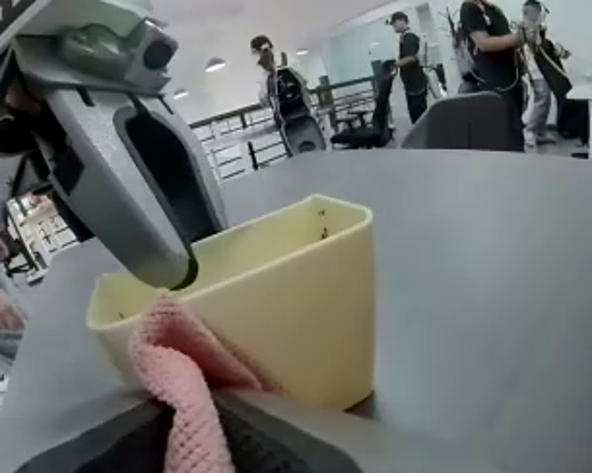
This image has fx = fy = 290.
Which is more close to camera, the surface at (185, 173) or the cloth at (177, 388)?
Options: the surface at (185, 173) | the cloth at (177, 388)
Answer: the cloth at (177, 388)
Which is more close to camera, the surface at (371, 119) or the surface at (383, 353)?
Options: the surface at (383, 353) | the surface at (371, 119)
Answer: the surface at (383, 353)
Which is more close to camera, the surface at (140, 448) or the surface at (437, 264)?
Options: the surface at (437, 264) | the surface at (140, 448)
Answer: the surface at (140, 448)
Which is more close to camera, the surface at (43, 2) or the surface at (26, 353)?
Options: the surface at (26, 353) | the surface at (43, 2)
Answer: the surface at (43, 2)
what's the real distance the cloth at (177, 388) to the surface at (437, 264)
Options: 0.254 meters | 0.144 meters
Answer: 0.254 meters
